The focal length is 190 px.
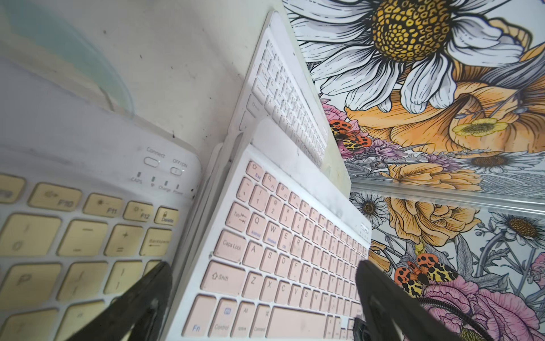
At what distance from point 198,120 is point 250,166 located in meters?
0.048

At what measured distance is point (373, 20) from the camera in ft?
0.776

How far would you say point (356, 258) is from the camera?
0.941ft

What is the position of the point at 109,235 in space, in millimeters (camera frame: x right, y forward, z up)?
(-78, 94, -33)

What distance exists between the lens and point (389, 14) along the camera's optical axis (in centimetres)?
22.7

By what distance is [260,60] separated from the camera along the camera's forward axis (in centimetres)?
18.4

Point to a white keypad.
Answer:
(288,103)

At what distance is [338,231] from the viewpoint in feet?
0.822

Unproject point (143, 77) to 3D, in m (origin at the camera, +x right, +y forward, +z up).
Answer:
(-0.068, 0.105, 0.045)

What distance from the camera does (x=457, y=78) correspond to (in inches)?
10.74

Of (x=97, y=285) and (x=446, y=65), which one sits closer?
(x=97, y=285)

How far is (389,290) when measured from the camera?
0.074 metres

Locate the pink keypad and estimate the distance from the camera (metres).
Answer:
(295, 251), 0.185 metres

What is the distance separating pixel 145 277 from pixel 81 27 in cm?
10.5

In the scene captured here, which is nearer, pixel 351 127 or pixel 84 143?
pixel 84 143

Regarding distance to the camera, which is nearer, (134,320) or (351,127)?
(134,320)

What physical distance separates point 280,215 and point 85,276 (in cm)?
12.7

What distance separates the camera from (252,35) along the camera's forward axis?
0.578 ft

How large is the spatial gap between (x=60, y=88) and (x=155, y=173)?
5.1 cm
